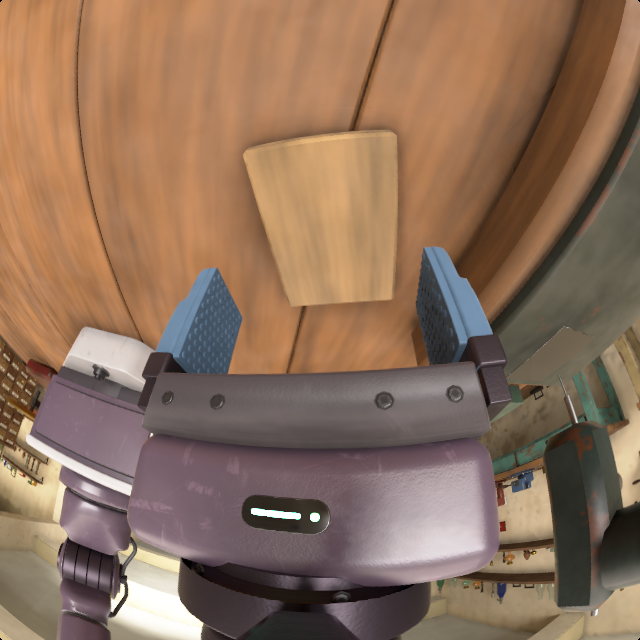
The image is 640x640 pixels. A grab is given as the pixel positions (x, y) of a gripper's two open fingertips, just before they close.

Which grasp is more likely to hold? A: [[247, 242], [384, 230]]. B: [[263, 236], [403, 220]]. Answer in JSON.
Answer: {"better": "B", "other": "finger_hits_object"}

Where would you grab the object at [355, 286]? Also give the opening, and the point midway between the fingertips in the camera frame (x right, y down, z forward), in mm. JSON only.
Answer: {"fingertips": [[263, 236], [403, 222]], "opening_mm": 90, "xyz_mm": [8, -58, 163]}

